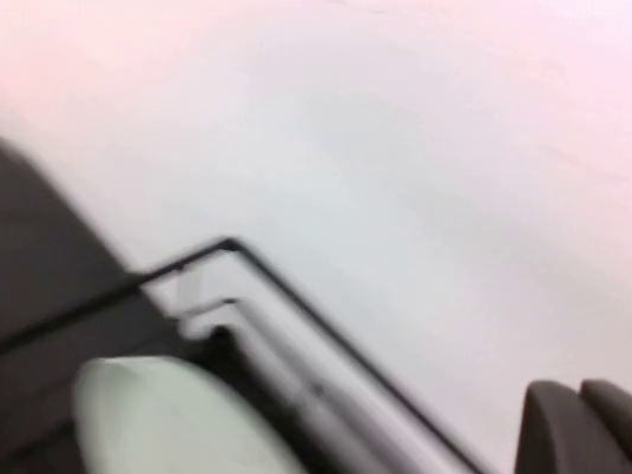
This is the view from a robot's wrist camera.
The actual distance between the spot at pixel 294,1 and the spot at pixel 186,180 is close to 18.2 centimeters.
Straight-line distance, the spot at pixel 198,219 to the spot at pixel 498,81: 27.3 centimeters.
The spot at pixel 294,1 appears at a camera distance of 35.4 centimeters.
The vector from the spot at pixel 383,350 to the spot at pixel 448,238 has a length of 10.0 centimeters.
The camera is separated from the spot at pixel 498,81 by 29.0 centimeters.
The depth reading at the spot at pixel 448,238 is 34.4 centimeters.
